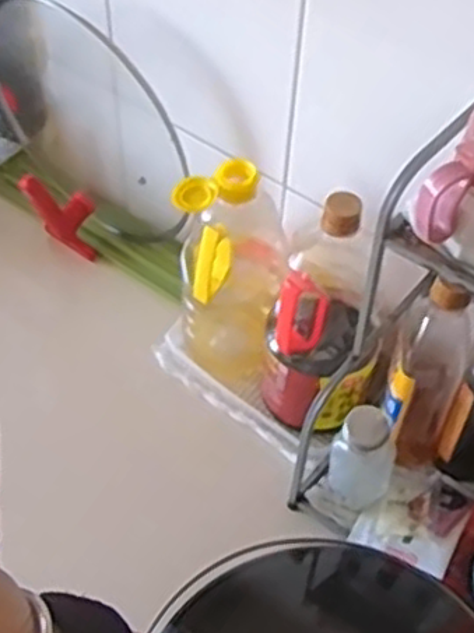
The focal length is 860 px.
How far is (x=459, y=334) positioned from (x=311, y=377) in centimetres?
16.9

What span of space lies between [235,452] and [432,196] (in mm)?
458

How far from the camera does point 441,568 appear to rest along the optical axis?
0.836 metres

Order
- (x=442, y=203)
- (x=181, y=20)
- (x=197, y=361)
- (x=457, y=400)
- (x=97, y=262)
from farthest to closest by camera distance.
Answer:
(x=97, y=262) → (x=197, y=361) → (x=181, y=20) → (x=457, y=400) → (x=442, y=203)

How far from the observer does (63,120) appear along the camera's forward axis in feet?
3.739

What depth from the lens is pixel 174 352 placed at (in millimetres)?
1008

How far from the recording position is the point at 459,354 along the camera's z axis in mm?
811

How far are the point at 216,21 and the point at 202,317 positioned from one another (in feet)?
1.105

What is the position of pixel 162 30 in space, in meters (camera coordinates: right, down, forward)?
(-0.082, -0.312, 0.958)

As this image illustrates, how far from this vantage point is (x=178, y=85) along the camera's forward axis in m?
0.987

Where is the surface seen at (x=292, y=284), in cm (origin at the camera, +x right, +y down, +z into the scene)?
(5.2, -3.0, 81.1)

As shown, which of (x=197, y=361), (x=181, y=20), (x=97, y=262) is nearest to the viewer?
(x=181, y=20)

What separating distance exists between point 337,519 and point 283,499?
6.9cm

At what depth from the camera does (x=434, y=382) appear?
0.843m

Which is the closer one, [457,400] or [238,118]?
[457,400]

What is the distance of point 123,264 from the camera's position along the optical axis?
1.156 m

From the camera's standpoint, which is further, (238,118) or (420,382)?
(238,118)

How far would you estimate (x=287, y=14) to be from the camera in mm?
812

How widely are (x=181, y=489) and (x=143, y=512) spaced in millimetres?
58

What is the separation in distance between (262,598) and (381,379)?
0.847 feet

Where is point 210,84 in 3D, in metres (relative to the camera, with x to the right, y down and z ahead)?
(-0.030, -0.252, 0.955)

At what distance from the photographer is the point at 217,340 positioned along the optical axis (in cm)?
103.2

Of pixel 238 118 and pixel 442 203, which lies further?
pixel 238 118
